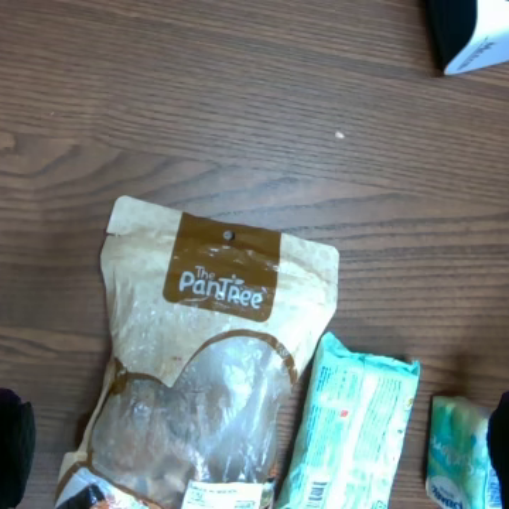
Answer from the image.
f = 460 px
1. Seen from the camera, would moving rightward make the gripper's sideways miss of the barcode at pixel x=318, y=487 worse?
no
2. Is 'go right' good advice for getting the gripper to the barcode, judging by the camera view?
yes
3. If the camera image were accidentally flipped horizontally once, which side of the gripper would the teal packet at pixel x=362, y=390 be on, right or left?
left
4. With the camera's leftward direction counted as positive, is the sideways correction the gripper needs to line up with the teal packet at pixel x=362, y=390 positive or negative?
negative
